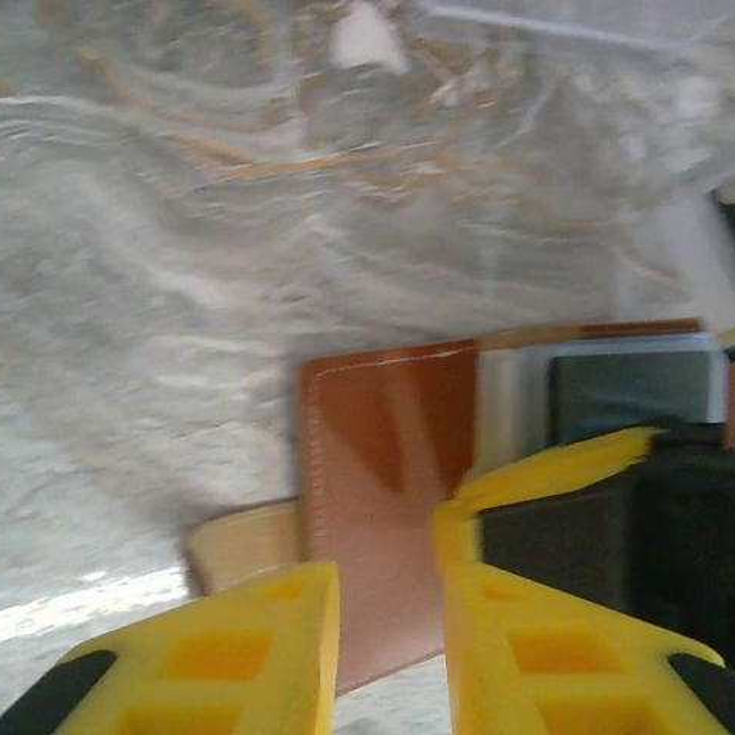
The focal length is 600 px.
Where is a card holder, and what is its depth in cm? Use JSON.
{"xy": [383, 437], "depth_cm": 17.9}
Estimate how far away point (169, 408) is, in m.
0.153
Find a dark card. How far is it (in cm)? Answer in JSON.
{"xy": [636, 391], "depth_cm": 20.1}
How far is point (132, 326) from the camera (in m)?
0.146
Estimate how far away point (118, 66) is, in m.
0.136
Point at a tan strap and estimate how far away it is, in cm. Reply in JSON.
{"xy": [245, 544], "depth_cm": 16.7}
